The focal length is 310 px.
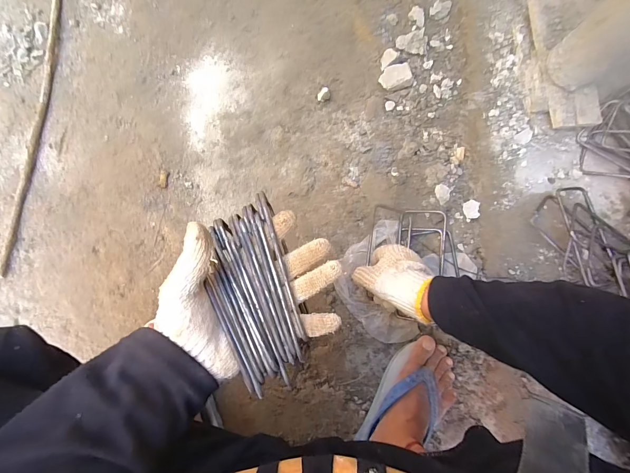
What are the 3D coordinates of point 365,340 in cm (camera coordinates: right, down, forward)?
(8.3, 17.2, 52.0)

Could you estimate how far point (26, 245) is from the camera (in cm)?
50.2

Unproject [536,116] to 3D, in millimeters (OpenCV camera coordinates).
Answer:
(339, -183, 481)

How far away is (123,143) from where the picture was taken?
0.528 m

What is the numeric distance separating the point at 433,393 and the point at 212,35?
0.682 m

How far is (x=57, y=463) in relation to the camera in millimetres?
196

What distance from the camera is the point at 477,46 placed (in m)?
0.511

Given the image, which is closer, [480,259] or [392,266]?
[392,266]

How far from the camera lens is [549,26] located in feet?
1.537

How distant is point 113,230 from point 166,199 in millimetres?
100

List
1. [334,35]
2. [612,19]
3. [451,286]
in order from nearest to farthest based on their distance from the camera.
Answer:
[451,286]
[612,19]
[334,35]

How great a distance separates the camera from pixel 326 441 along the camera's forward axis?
0.334 meters

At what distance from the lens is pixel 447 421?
0.487 m

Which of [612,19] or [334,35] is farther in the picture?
[334,35]

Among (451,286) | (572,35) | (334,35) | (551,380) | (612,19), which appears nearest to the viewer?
(551,380)

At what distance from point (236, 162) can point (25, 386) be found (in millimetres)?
384

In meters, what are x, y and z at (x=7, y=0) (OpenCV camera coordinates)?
(-0.514, -0.394, 0.526)

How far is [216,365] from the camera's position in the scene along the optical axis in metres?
0.257

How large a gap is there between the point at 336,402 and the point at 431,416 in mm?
139

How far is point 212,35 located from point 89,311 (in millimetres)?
503

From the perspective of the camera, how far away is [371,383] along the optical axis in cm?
50.5

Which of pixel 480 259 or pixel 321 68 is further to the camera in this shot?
pixel 321 68

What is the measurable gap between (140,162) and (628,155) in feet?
2.508
